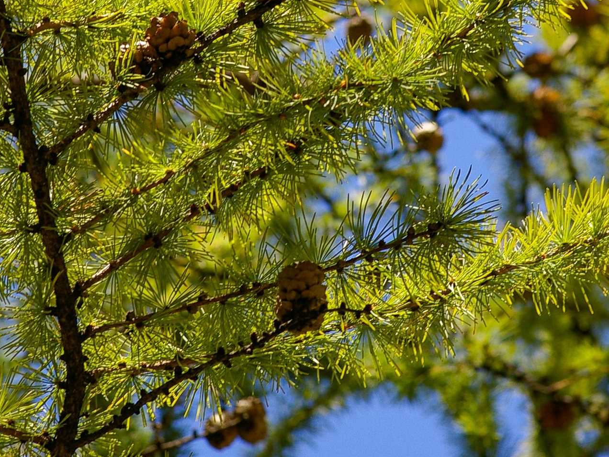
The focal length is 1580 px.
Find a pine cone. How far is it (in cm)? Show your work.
Position in the image: (301, 296)
Opposite edges: (301, 262), (301, 332)
Size in the image = 332 - 262 = 70 px
Actual size ~ 2.9 cm
Depth = focal length * actual size / size in the image = 1580 * 2.9 / 70 = 65.5 cm
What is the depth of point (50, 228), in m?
0.662
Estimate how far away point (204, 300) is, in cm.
67.7
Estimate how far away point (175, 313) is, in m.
0.679
